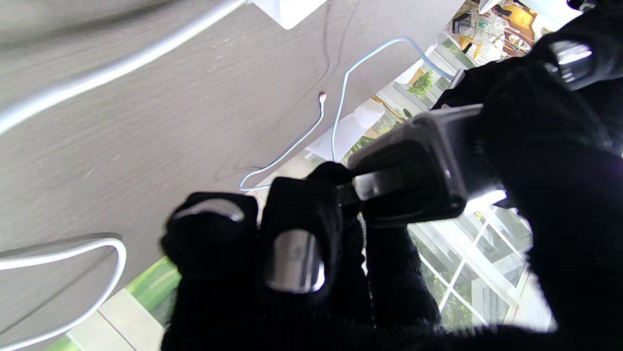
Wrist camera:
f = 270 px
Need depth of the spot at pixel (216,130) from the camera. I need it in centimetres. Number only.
26.1
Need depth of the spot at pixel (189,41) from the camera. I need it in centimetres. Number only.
15.9
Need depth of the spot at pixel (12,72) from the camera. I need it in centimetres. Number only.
10.4
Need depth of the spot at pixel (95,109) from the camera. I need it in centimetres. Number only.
14.4
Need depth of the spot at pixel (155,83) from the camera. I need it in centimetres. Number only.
16.2
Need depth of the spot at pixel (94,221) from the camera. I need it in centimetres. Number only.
21.6
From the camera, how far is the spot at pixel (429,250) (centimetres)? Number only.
65.4
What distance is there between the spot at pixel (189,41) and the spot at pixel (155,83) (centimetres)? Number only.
3.3
